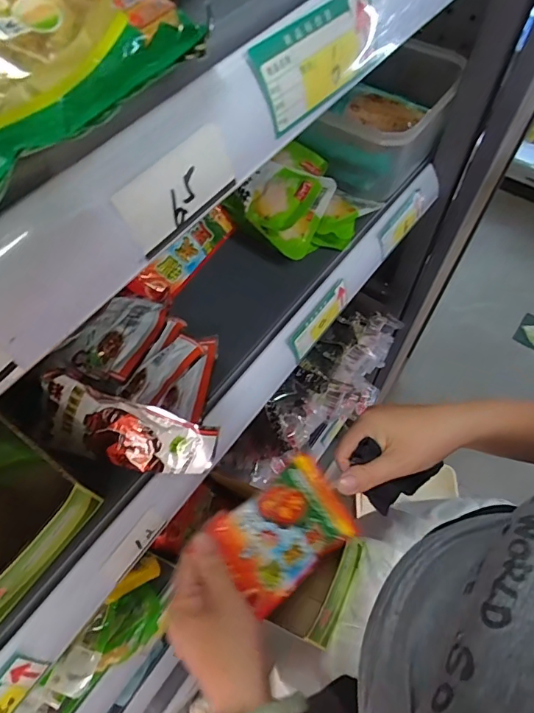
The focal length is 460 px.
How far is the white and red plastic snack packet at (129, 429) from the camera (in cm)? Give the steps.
Endpoints: (42, 388), (214, 452)
Real span ≈ 13.9 cm
Apparent span = √((214 - 42)² + (452 - 388)²) = 184 px
Depth = focal length × real span / apparent span = 460 × 13.9 / 184 = 34.8 cm
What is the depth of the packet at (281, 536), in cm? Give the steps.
Endpoints: (232, 578), (340, 497)
Real span ≈ 12.2 cm
Apparent span = √((340 - 232)² + (578 - 497)²) = 135 px
Depth = focal length × real span / apparent span = 460 × 12.2 / 135 = 41.6 cm
